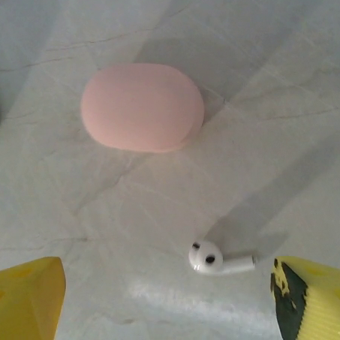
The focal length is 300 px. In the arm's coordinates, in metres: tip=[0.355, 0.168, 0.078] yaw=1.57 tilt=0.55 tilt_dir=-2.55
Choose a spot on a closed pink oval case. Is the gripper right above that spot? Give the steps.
Closed pink oval case: at (142, 106)
Where the gripper would land: (206, 227)
Gap right in the image: about -0.023 m
Gap up in the image: about 0.060 m
Image right, in the arm's axes = (cos(yaw), sin(yaw)) = (cos(1.57), sin(1.57)) = (0.001, 1.000)
Image up, in the arm's axes = (-sin(yaw), cos(yaw)) = (-1.000, 0.001)
Move = gap right * image right + gap up * image up = -0.023 * (0.001, 1.000) + 0.060 * (-1.000, 0.001) = (-0.060, -0.023) m
New position = tip + move = (0.355, 0.168) + (-0.060, -0.023) = (0.295, 0.145) m
Distance to move = sqrt((-0.060)^2 + (-0.023)^2) = 0.064 m
Lined up (within 0.02 m)? 0.064 >= 0.02, so no
